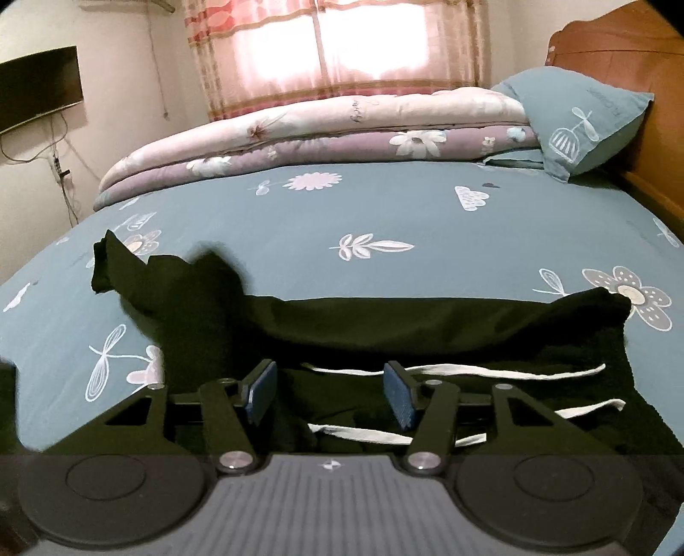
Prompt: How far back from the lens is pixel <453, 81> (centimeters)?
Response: 182.4cm

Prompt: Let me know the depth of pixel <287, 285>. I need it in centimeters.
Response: 41.6cm

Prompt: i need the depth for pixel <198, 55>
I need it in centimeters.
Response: 194.0cm

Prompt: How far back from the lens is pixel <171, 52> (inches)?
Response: 74.5in

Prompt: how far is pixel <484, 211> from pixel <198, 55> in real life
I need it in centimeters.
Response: 273.8cm

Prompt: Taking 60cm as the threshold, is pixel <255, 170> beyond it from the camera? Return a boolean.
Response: True

